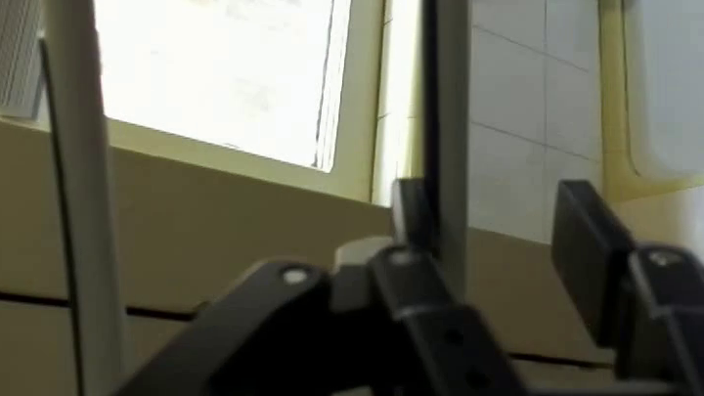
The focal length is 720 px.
**At what distance from the camera does pixel (363, 280) appear? In metres, please.**
0.130 metres.

**How far is pixel (198, 259) from me, looking through this camera? In metres, please.**
0.220 metres.

**Less than 0.15 metres between the lens and pixel (150, 259)?**
No.

**What's the distance to pixel (580, 189) from the camera position? In metres, please.**
0.155 metres.

